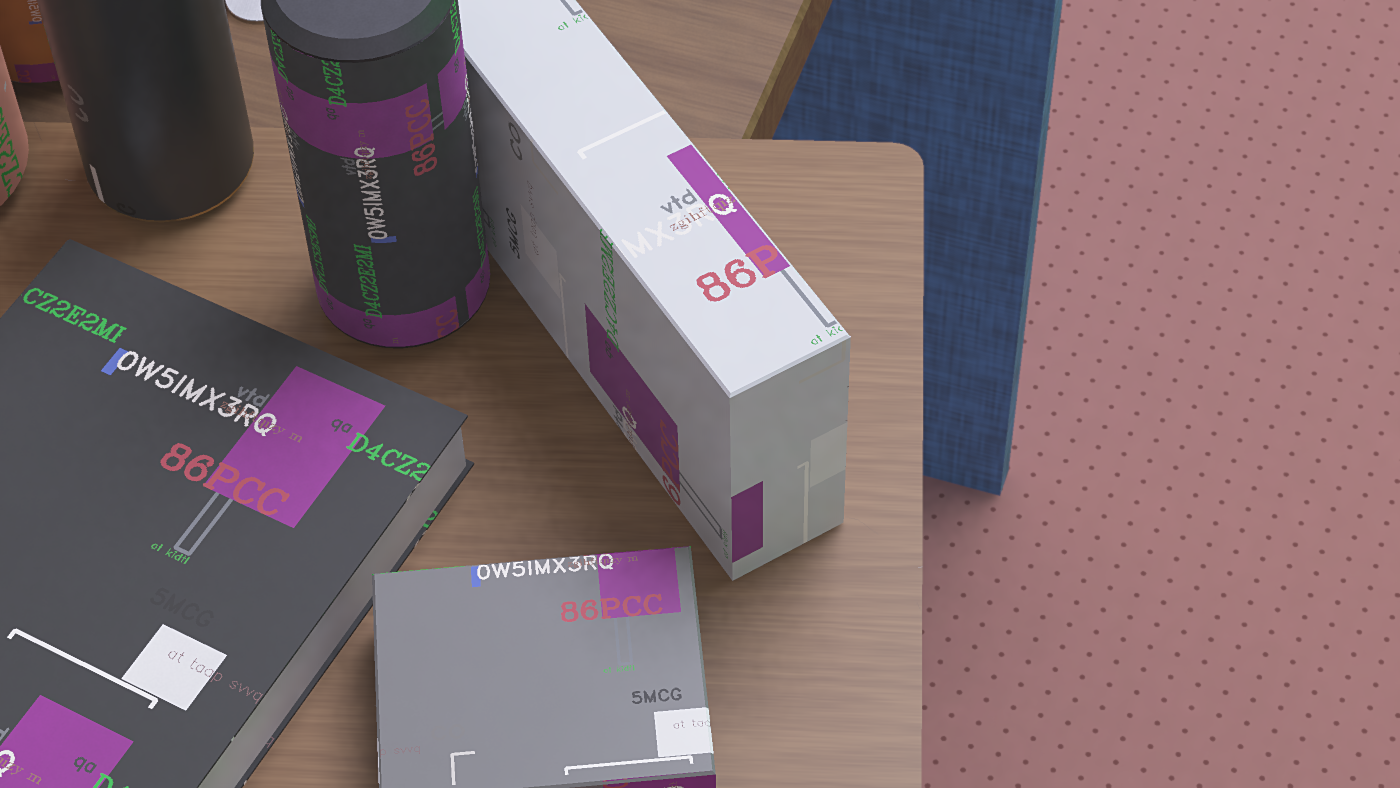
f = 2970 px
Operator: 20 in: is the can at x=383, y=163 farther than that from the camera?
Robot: Yep.
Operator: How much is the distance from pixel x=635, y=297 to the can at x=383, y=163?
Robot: Approximately 3.2 in.
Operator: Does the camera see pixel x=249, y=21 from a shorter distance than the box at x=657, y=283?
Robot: Nope.
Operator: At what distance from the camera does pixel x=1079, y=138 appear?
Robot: Approximately 80.0 in.
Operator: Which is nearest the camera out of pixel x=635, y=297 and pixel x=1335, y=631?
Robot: Pixel x=635, y=297.
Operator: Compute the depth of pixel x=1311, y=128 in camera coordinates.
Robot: Approximately 80.1 in.
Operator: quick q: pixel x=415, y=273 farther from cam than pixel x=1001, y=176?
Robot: Nope.
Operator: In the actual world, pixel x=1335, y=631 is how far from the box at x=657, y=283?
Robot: Approximately 42.8 in.
